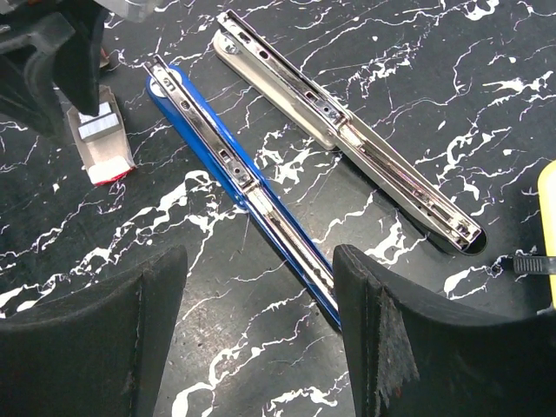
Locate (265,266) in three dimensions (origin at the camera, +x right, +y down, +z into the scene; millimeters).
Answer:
(-11, 44, 276)

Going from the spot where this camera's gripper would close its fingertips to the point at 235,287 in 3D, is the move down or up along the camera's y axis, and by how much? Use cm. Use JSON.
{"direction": "down", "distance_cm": 4.4}

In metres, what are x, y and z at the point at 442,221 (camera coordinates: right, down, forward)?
(0.124, 0.007, 0.258)

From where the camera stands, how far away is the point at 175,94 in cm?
27.9

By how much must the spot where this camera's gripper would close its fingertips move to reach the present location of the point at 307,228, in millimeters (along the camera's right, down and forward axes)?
(32, -3, 132)

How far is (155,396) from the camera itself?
11.0 centimetres

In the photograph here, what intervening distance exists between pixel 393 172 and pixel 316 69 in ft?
0.392

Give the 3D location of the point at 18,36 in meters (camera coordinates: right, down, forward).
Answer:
(-0.117, -0.079, 0.152)

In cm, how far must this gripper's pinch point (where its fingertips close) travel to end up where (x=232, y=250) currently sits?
13.4

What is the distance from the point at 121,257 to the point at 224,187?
0.103 metres

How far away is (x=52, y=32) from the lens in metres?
0.155

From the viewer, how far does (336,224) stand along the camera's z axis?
0.925 feet

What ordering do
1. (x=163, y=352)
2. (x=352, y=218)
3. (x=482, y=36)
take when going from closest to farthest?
1. (x=163, y=352)
2. (x=352, y=218)
3. (x=482, y=36)

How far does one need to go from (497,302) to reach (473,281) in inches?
0.94

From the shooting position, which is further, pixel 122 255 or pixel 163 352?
pixel 122 255

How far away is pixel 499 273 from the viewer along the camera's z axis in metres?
0.271

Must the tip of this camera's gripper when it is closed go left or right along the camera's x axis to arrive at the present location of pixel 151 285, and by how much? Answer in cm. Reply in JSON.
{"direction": "left", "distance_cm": 3.1}

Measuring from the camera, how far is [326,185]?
28.9 cm

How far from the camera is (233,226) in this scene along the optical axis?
11.16 inches

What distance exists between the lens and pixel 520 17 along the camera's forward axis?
1.041 feet

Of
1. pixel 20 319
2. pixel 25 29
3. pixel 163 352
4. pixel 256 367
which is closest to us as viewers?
pixel 20 319

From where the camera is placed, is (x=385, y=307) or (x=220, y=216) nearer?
(x=385, y=307)

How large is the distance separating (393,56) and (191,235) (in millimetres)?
242

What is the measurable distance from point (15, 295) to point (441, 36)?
436mm

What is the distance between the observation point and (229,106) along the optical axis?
1.001 ft

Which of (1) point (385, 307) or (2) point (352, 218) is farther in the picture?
(2) point (352, 218)

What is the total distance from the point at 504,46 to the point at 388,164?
6.66 inches
